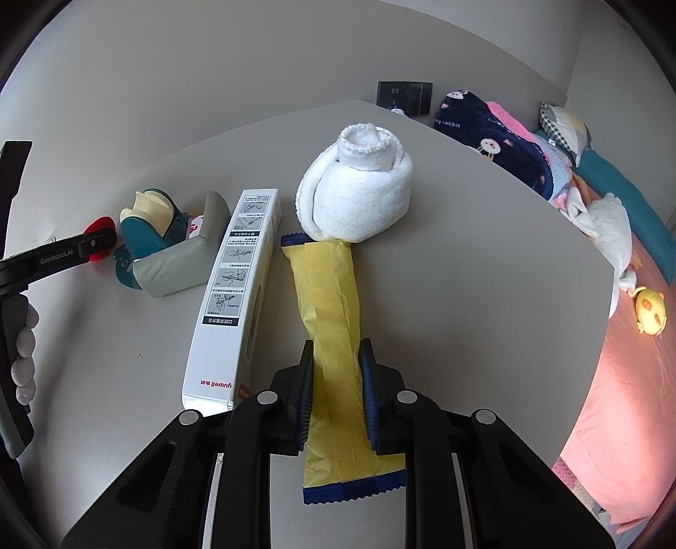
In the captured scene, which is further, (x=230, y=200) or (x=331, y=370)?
(x=230, y=200)

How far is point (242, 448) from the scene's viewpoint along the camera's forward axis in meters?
0.053

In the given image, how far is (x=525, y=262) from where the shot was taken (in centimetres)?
17.3

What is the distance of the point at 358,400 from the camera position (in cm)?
9.8

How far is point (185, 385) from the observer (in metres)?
0.091

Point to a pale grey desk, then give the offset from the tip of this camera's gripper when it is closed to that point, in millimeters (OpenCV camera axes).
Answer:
(486, 262), offset (109, -53, 41)

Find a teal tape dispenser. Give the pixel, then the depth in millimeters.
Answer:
(148, 228), 132 millimeters

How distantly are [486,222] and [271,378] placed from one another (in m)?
0.207

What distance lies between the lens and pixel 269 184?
0.716 feet

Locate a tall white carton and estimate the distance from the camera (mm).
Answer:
(237, 296), 119 mm

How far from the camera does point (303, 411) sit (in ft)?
0.251

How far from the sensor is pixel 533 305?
0.149m

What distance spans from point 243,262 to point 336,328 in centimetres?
5.9

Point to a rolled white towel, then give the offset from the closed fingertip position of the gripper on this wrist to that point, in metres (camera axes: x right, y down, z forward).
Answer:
(359, 194), offset (0.010, -0.081, -0.005)

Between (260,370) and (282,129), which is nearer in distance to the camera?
(260,370)

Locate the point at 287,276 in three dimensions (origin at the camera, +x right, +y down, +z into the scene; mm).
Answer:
(-31, -5, 159)

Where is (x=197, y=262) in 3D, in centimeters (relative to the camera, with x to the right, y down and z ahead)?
(-8.2, -1.2, 13.5)

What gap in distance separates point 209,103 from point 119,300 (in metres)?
0.286

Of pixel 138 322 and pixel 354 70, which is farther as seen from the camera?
pixel 354 70

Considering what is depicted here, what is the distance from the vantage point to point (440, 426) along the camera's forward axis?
0.203 feet

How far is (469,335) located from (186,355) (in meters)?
0.164

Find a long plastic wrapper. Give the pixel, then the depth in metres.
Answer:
[334, 338], 0.114 metres
